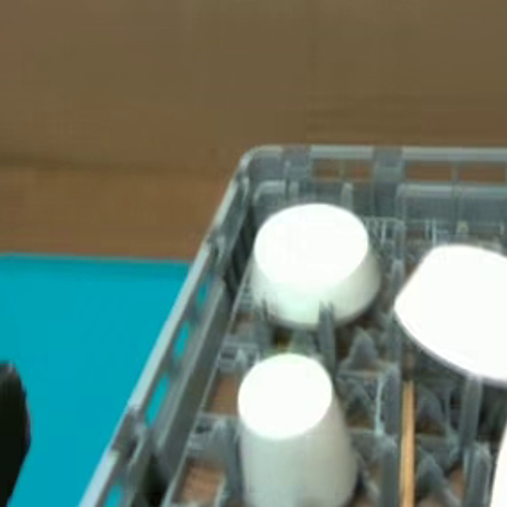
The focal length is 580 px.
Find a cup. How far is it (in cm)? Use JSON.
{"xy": [300, 461], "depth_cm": 33.7}
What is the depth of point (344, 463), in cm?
36.7
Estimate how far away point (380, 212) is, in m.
0.638
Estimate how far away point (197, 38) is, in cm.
68.6
